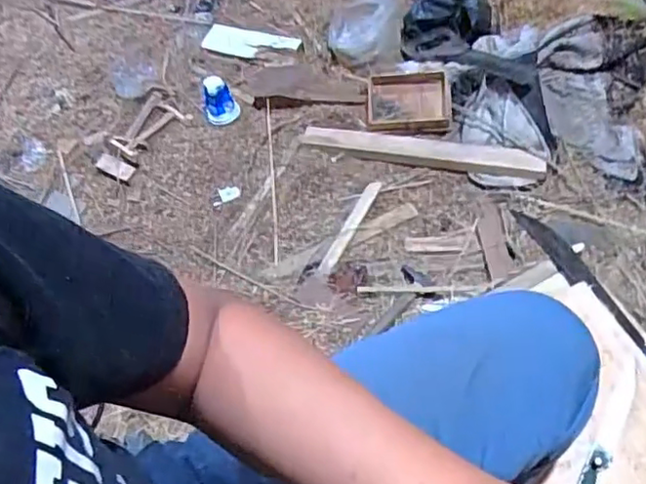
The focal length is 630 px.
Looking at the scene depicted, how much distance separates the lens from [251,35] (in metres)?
1.36

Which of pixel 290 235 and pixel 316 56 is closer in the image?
pixel 290 235

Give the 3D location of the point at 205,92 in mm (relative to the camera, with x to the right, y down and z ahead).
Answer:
(-230, -293, 1229)

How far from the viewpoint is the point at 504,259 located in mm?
1083

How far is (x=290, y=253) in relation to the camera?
3.692 ft

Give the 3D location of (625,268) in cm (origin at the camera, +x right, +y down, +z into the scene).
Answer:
(51.1, 4.5, 106.1)

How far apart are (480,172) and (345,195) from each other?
253 mm

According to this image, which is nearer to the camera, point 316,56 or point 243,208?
point 243,208

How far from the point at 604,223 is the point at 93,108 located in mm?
1021

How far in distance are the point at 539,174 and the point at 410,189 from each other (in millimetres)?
233

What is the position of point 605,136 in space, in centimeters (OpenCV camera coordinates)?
(52.2, -19.6, 116.2)

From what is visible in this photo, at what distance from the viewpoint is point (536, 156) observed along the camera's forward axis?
115.6 centimetres

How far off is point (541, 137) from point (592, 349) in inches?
28.21

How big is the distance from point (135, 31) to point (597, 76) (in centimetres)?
99.5

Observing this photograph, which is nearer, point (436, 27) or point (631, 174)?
point (631, 174)

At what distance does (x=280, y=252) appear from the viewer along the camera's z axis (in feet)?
3.69

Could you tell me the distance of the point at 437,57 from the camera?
127.7 cm

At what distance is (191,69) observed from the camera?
1.34 meters

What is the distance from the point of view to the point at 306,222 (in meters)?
1.17

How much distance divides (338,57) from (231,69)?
8.92 inches

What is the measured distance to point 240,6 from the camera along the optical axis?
4.715ft
